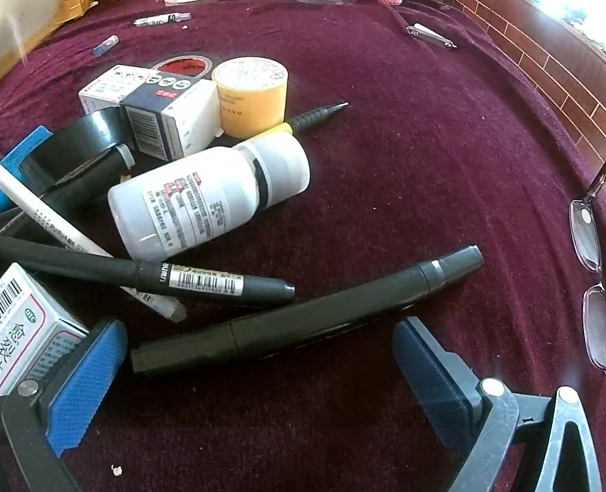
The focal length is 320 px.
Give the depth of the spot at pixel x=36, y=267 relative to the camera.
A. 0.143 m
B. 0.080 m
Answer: B
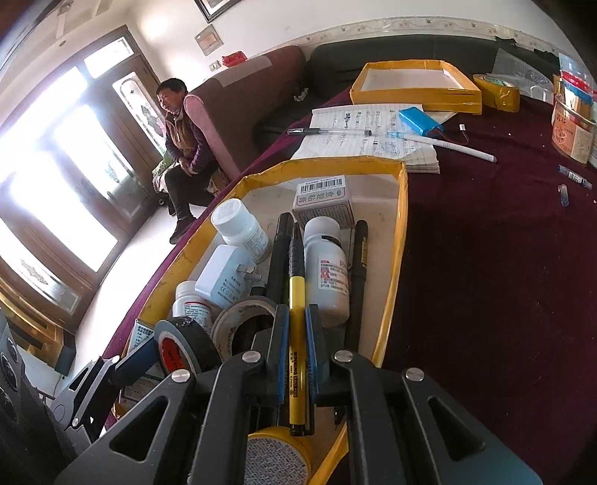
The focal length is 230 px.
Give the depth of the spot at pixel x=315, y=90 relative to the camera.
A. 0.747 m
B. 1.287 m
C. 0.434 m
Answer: B
